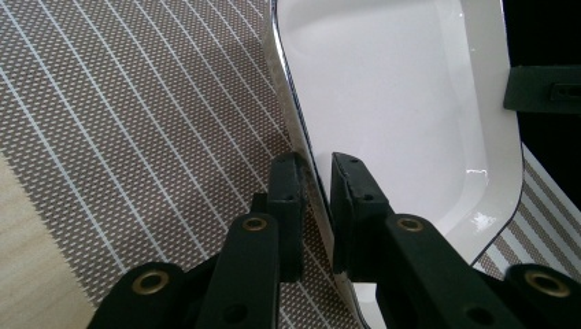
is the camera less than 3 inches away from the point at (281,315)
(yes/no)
No.
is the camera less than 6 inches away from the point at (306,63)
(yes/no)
Yes.
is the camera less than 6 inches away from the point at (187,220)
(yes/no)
Yes.
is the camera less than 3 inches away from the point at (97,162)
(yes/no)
No.
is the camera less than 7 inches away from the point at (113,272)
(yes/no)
Yes.
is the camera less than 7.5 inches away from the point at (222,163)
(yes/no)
Yes.
